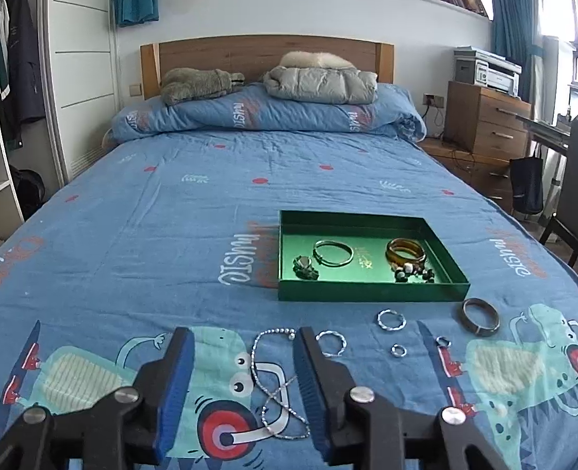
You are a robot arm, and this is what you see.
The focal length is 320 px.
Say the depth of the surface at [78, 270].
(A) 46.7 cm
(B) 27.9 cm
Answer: A
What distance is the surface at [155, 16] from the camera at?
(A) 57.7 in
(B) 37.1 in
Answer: A
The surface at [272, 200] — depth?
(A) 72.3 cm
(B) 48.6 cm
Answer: A
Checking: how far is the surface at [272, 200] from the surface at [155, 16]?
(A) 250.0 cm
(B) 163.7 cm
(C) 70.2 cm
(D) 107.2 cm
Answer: B
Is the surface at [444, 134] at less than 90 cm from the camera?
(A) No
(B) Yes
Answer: A
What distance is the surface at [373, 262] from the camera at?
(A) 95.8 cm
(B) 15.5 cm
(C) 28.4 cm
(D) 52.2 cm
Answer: D
